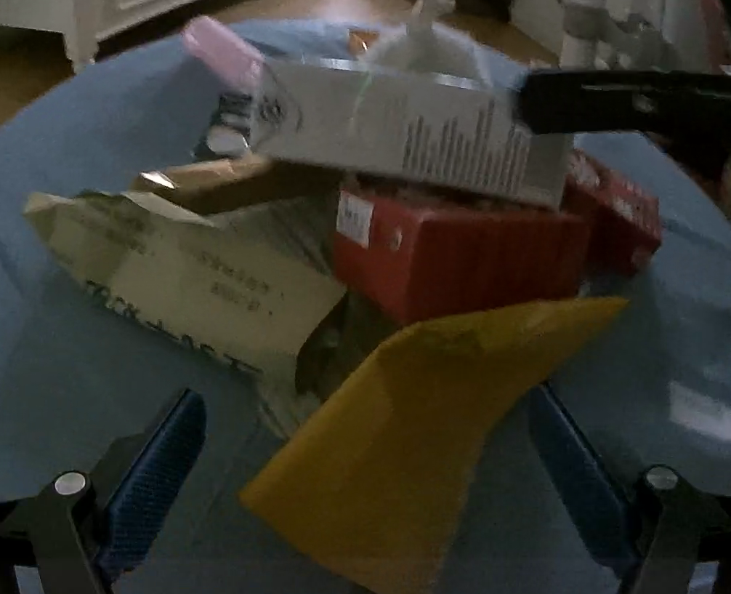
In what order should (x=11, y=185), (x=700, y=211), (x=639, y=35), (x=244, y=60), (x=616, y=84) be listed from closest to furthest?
(x=616, y=84) → (x=11, y=185) → (x=244, y=60) → (x=700, y=211) → (x=639, y=35)

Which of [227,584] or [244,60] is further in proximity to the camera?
[244,60]

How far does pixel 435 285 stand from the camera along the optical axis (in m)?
0.13

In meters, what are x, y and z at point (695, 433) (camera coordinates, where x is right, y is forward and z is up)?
(0.158, 0.166, -0.068)

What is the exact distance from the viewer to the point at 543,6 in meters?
2.08

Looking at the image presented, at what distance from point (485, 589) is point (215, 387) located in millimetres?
111

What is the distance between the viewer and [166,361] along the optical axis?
14.6 centimetres

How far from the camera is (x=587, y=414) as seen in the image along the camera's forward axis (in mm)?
164

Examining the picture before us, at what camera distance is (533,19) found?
218.6 centimetres

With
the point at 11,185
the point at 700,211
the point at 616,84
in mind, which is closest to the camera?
the point at 616,84

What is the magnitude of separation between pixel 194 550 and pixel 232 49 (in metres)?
0.26

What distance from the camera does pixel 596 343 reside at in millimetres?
188

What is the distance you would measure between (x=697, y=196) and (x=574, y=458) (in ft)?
1.06

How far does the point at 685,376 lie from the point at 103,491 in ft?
0.79

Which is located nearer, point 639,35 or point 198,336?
point 198,336

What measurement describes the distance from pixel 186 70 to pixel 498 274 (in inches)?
9.52

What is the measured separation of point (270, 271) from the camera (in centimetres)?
14.1

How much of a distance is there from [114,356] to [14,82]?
5.879 feet

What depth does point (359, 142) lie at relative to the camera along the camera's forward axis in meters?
0.15

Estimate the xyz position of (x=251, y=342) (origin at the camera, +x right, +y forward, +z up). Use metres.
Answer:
(-0.036, 0.139, -0.014)

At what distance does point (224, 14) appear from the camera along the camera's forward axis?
1.69 m

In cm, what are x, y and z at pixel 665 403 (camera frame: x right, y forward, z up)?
(14.1, 17.3, -5.2)

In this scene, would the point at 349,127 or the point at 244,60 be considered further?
the point at 244,60
